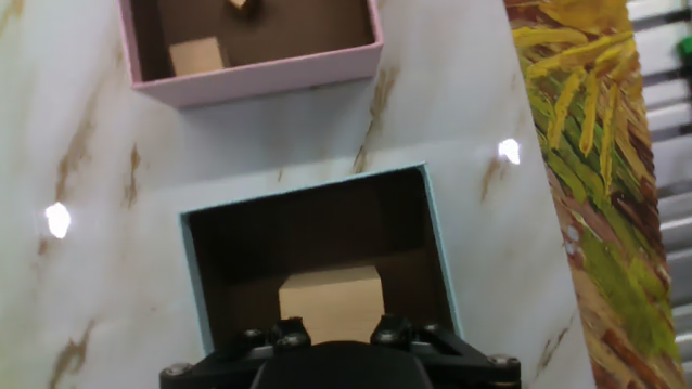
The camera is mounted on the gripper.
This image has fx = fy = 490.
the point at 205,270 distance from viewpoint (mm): 308
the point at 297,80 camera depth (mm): 322
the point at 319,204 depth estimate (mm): 343
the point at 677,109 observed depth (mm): 348
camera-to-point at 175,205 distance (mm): 345
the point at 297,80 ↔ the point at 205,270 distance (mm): 135
